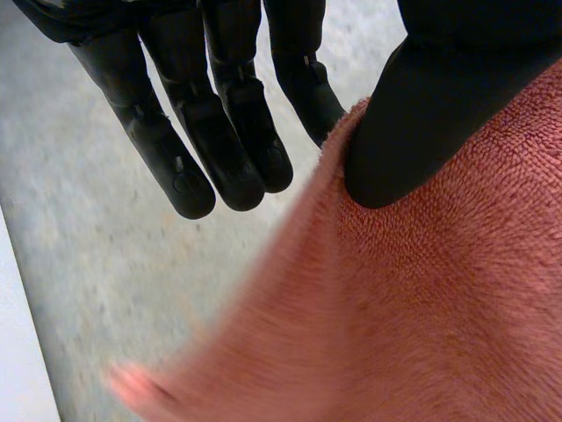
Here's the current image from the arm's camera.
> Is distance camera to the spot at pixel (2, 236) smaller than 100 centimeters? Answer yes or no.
Yes
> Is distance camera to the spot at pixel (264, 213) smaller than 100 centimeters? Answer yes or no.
Yes
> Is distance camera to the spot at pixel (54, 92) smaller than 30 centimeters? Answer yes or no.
No
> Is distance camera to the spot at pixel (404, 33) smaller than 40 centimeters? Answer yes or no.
No
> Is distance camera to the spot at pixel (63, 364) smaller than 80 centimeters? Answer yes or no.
Yes
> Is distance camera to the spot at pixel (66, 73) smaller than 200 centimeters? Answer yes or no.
Yes
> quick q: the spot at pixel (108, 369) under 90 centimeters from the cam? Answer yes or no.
Yes
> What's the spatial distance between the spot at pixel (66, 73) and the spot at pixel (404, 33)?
Measured point to point, the spot at pixel (66, 73) and the spot at pixel (404, 33) are 74.7 centimeters apart.
